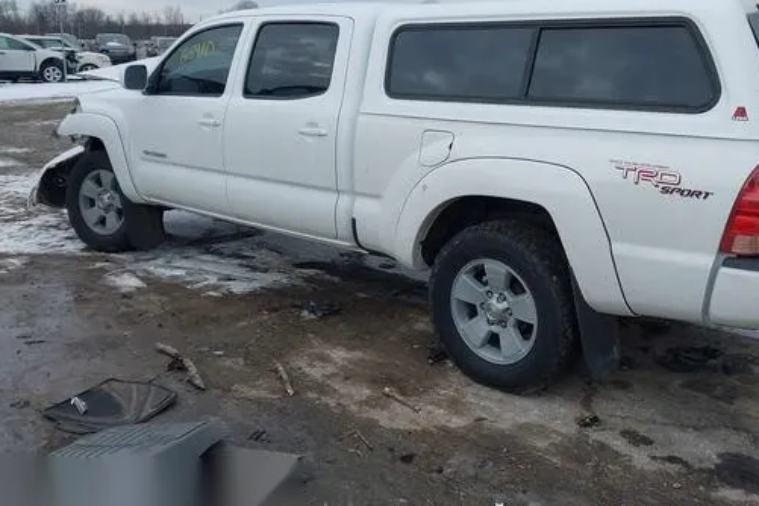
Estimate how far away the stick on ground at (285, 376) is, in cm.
421.9
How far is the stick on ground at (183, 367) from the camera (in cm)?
432.6
